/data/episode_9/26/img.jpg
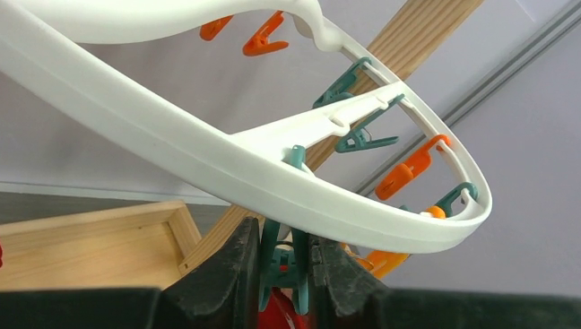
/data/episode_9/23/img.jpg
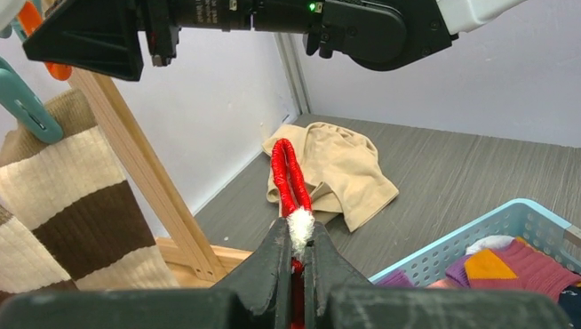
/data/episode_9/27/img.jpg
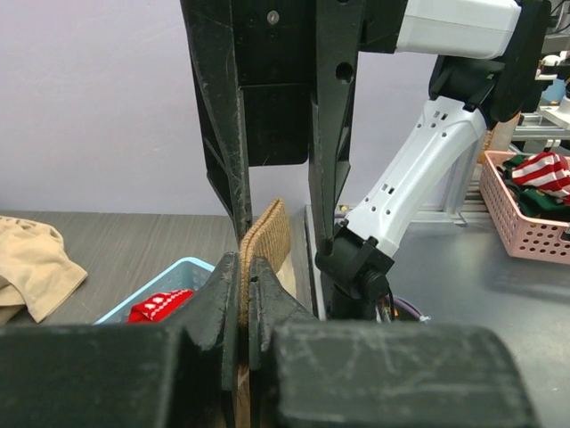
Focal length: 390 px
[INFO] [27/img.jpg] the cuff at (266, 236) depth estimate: 15.4 centimetres
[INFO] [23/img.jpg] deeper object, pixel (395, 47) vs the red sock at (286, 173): pixel (395, 47)
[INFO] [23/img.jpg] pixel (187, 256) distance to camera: 55.4 centimetres
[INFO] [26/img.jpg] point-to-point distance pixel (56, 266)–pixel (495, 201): 75.6 centimetres
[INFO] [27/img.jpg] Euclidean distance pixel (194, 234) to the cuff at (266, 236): 60.2 centimetres
